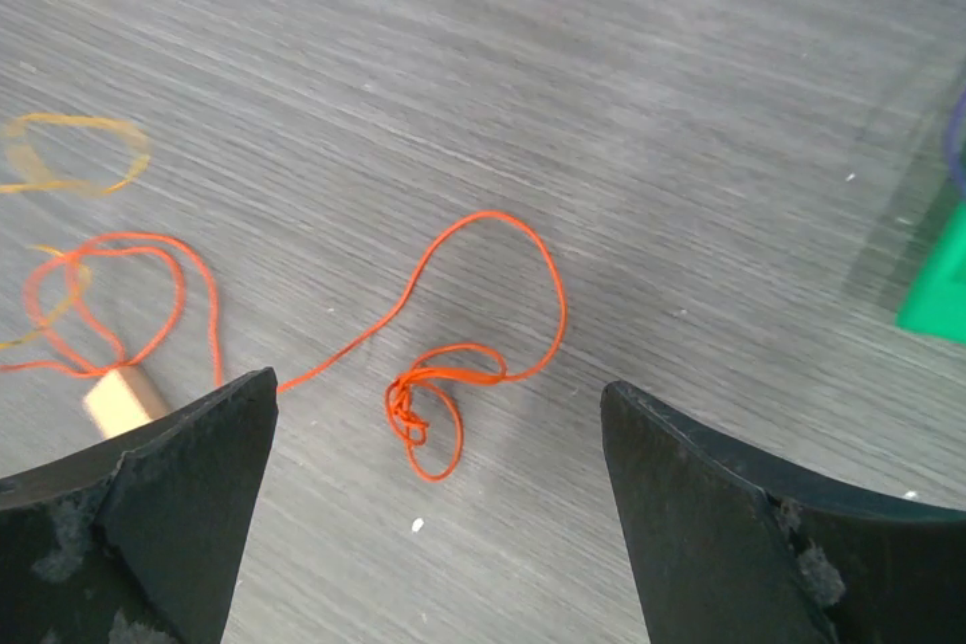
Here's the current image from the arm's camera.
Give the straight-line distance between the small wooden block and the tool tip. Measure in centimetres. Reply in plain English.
Close to 18.2 centimeters.
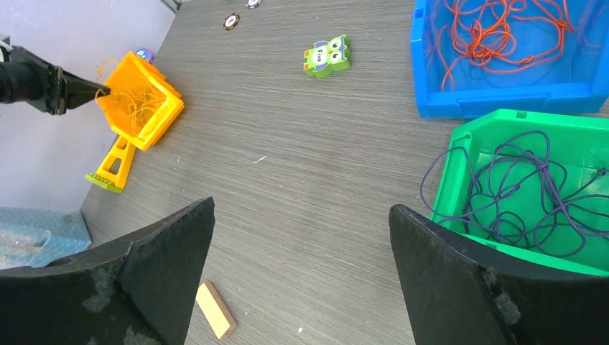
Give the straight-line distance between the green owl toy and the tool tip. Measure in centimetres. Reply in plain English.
Close to 35.6 centimeters.
